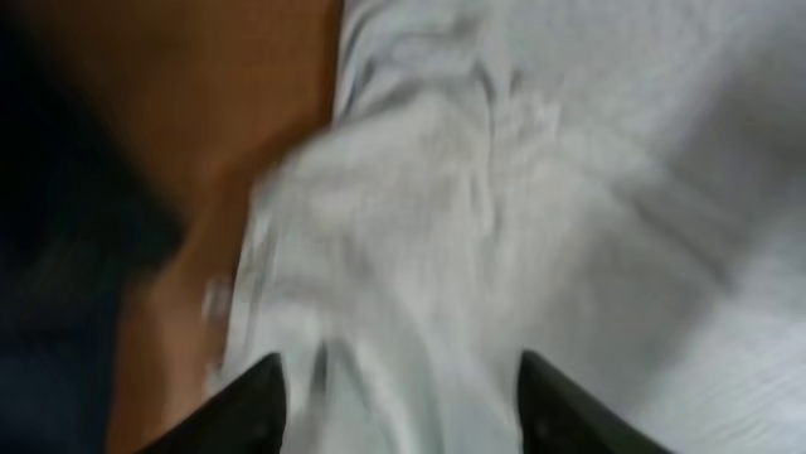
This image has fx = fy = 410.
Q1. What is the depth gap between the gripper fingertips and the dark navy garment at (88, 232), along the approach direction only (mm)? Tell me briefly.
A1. Roughly 101 mm ahead of the tips.

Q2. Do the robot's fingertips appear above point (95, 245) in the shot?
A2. No.

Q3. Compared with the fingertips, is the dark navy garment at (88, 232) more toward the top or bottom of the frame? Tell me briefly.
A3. The dark navy garment at (88, 232) is closer to the top edge than the fingertips.

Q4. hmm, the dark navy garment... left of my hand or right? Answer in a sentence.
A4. I'm going with left.

